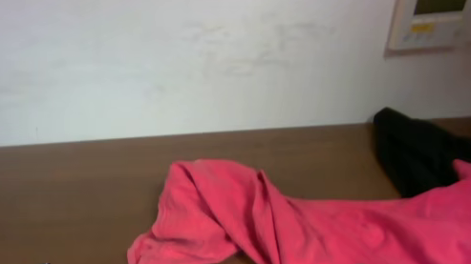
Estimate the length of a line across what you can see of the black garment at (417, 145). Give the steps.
True size ≈ 13.0 cm
Opposite edges: (377, 158), (454, 135)
Apparent size = √((454 - 377)² + (158 - 135)²) = 80 px
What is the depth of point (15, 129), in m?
0.634
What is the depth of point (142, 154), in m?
0.572
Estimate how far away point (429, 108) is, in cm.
61.4
